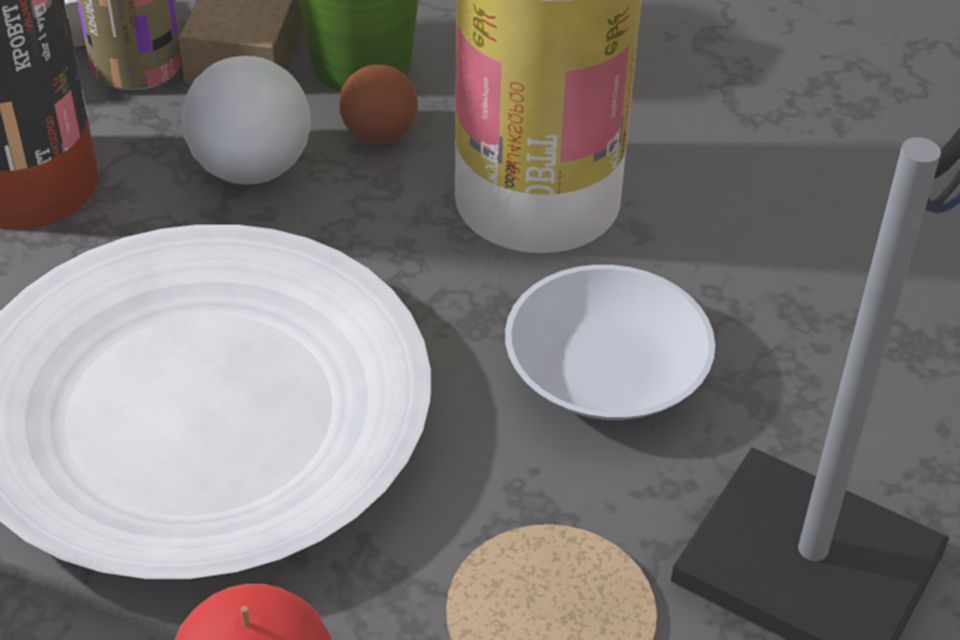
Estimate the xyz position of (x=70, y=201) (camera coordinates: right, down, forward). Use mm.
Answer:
(-212, -61, 859)

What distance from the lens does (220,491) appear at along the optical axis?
73.4 cm

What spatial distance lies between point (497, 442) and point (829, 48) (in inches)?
14.28

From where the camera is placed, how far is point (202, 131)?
84.1 cm

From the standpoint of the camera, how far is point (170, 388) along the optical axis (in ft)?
2.544

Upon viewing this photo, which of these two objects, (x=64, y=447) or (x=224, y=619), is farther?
(x=64, y=447)

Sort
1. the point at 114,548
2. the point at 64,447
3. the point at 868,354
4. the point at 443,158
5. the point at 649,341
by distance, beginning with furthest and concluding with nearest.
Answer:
the point at 443,158, the point at 649,341, the point at 64,447, the point at 114,548, the point at 868,354

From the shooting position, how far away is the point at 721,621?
69.5 cm

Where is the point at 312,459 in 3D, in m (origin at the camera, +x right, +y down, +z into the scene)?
(-0.076, 0.063, 0.747)

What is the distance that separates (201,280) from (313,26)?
17.7 centimetres

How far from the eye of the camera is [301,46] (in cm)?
96.8

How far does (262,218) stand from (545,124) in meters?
0.168

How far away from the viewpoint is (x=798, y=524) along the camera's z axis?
713 mm

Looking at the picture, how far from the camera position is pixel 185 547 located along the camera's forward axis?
2.298ft

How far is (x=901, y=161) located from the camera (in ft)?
1.794

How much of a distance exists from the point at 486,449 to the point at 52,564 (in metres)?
0.198

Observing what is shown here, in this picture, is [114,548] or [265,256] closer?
[114,548]
